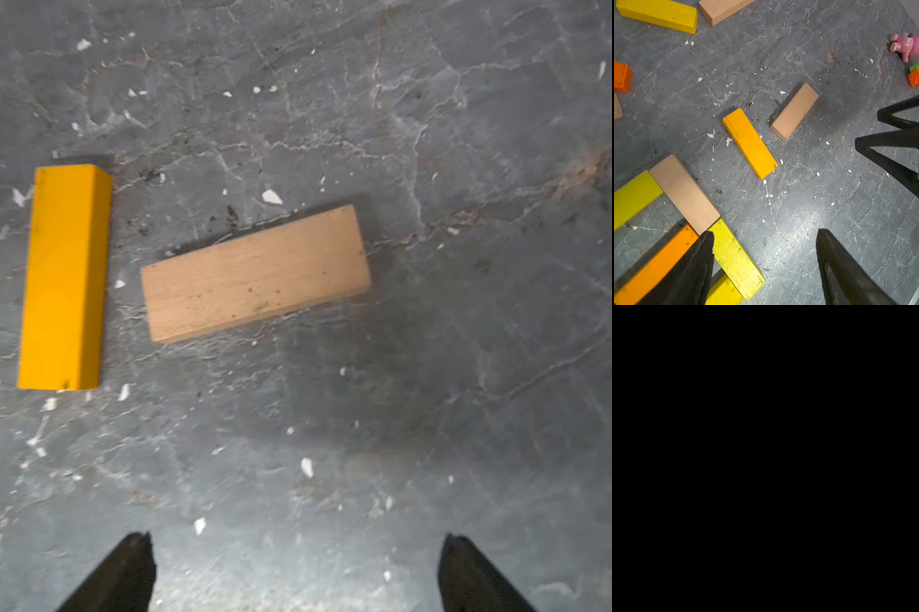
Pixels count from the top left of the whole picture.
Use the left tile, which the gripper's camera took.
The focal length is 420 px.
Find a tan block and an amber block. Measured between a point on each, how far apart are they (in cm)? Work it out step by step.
Tan block: at (256, 274), depth ≈ 16.6 cm
Amber block: at (63, 276), depth ≈ 18.0 cm
Difference in the image plane ≈ 8.4 cm
Depth difference = 18.0 − 16.6 = 1.4 cm
Distance = √(difference in the image plane² + depth difference²) = √(8.4² + 1.4²) = 8.5 cm
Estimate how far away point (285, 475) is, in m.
0.170
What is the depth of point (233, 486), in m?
0.173
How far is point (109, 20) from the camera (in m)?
0.206
